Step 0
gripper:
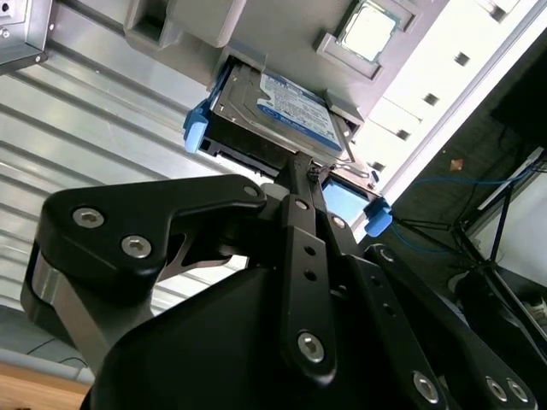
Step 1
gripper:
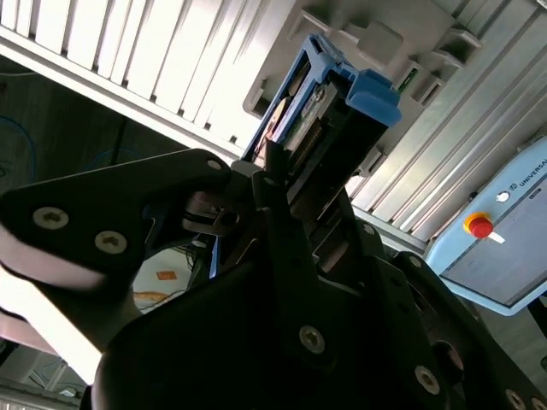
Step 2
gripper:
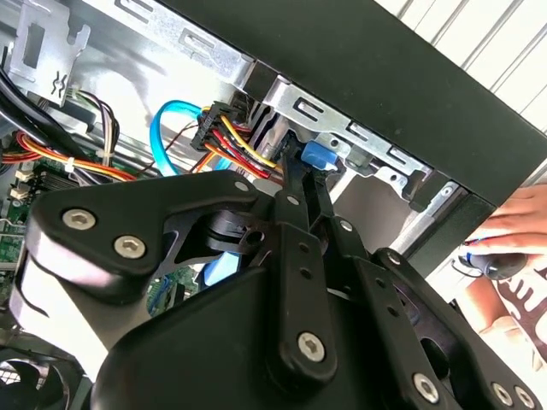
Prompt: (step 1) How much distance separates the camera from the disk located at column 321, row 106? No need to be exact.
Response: 135mm

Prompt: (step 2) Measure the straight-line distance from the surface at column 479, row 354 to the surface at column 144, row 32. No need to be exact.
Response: 140mm

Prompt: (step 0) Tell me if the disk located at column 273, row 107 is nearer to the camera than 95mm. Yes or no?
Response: no

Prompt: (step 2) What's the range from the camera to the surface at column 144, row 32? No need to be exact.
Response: 114mm

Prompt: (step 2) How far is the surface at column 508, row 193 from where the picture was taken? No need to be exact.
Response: 156mm

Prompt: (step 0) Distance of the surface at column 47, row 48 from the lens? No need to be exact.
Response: 285mm

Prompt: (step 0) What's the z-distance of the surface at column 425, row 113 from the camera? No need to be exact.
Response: 317mm

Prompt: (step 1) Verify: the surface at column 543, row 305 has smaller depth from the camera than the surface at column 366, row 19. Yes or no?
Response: no

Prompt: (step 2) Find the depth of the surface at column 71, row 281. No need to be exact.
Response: 67mm

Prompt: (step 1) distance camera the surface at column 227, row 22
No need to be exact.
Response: 398mm

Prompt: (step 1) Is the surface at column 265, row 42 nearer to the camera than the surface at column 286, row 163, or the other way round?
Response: the surface at column 286, row 163

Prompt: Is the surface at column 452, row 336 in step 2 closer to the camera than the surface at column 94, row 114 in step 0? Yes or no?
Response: yes

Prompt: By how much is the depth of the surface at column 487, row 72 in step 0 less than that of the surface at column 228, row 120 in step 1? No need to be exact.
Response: 165mm

